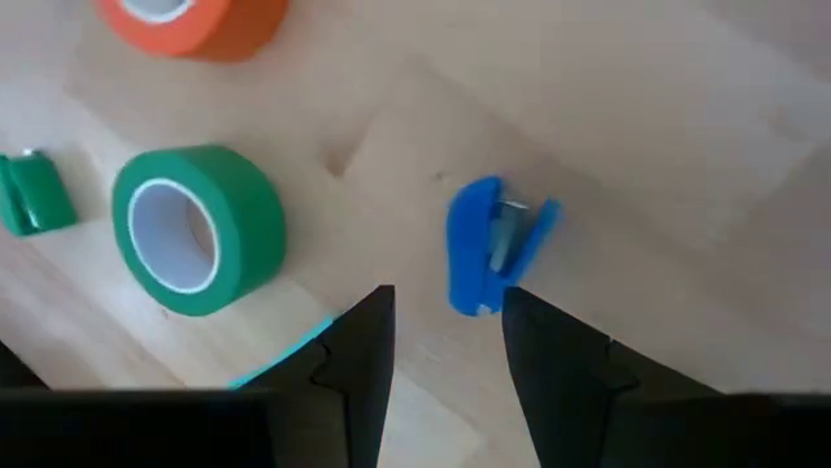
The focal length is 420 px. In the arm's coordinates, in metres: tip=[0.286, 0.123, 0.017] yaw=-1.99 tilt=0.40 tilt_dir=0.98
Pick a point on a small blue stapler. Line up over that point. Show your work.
Small blue stapler: at (491, 245)
Spot straight below the gripper: (467, 285)
Gap right in the image ≈ 0.005 m
Gap up in the image ≈ 0.011 m
Image right, in the arm's axes = (cos(yaw), sin(yaw)) = (cos(-1.99), sin(-1.99)) = (-0.407, -0.913)
Image up, in the arm's axes = (-sin(yaw), cos(yaw)) = (0.913, -0.407)
Move = gap right × image right + gap up × image up = 0.005 × (-0.407, -0.913) + 0.011 × (0.913, -0.407) = (0.008, -0.009) m
New position = tip + move = (0.286, 0.123) + (0.008, -0.009) = (0.294, 0.114) m
Length of the move = √(0.008² + (-0.009)²) = 0.012 m
Lined up already (within 0.02 m)? 0.012 < 0.02, so yes
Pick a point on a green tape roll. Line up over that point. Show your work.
Green tape roll: at (196, 228)
Spot straight below the gripper: (467, 285)
Gap right in the image ≈ -0.114 m
Gap up in the image ≈ 0.002 m
Image right, in the arm's axes = (cos(yaw), sin(yaw)) = (cos(-1.99), sin(-1.99)) = (-0.407, -0.913)
Image up, in the arm's axes = (-sin(yaw), cos(yaw)) = (0.913, -0.407)
Move = gap right × image right + gap up × image up = -0.114 × (-0.407, -0.913) + 0.002 × (0.913, -0.407) = (0.048, 0.103) m
New position = tip + move = (0.286, 0.123) + (0.048, 0.103) = (0.334, 0.226) m
Length of the move = √(0.048² + 0.103²) = 0.114 m
Lined up already (within 0.02 m)? 0.114 ≥ 0.02, so no
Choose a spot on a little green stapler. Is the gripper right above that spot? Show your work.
Little green stapler: at (34, 193)
Spot straight below the gripper: (467, 285)
Gap right in the image ≈ -0.204 m
Gap up in the image ≈ 0.011 m
Image right, in the arm's axes = (cos(yaw), sin(yaw)) = (cos(-1.99), sin(-1.99)) = (-0.407, -0.913)
Image up, in the arm's axes = (-sin(yaw), cos(yaw)) = (0.913, -0.407)
Move = gap right × image right + gap up × image up = -0.204 × (-0.407, -0.913) + 0.011 × (0.913, -0.407) = (0.093, 0.182) m
New position = tip + move = (0.286, 0.123) + (0.093, 0.182) = (0.379, 0.305) m
Length of the move = √(0.093² + 0.182²) = 0.204 m
Lined up (within 0.02 m)? 0.204 ≥ 0.02, so no
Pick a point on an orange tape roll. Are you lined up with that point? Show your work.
Orange tape roll: at (195, 24)
Spot straight below the gripper: (467, 285)
Gap right in the image ≈ -0.082 m
Gap up in the image ≈ 0.072 m
Image right, in the arm's axes = (cos(yaw), sin(yaw)) = (cos(-1.99), sin(-1.99)) = (-0.407, -0.913)
Image up, in the arm's axes = (-sin(yaw), cos(yaw)) = (0.913, -0.407)
Move = gap right × image right + gap up × image up = -0.082 × (-0.407, -0.913) + 0.072 × (0.913, -0.407) = (0.099, 0.046) m
New position = tip + move = (0.286, 0.123) + (0.099, 0.046) = (0.385, 0.169) m
Length of the move = √(0.099² + 0.046²) = 0.109 m
Lined up (within 0.02 m)? 0.109 ≥ 0.02, so no
